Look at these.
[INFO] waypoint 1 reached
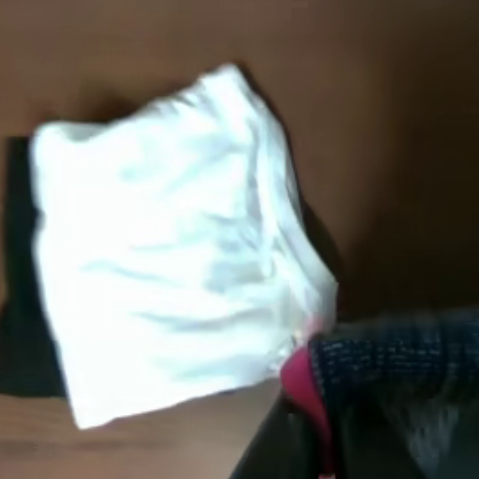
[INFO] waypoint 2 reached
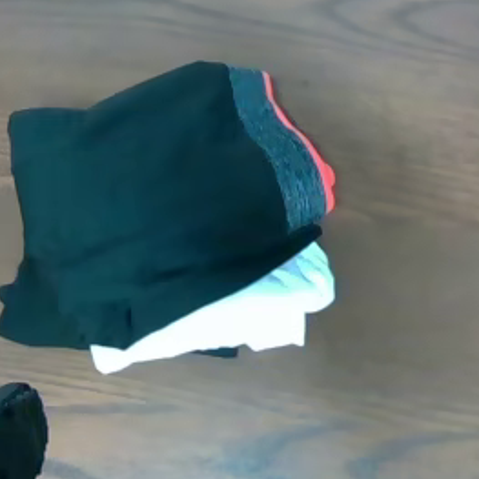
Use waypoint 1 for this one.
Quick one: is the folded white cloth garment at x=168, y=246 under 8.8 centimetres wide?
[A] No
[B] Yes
[A] No

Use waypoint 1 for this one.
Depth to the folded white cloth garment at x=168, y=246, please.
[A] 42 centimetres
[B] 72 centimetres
[A] 42 centimetres

